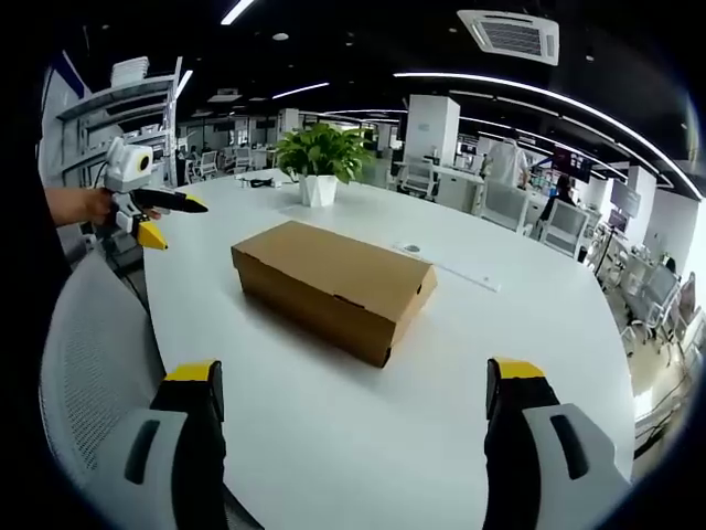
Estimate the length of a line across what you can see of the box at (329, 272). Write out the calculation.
Real size ≈ 16.2 cm
Endpoints: (301, 324), (349, 238)
Apparent size = √((349 - 301)² + (324 - 238)²) = 98 px
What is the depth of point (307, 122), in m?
6.197
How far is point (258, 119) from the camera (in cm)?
598.9
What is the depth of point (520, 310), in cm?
40.1
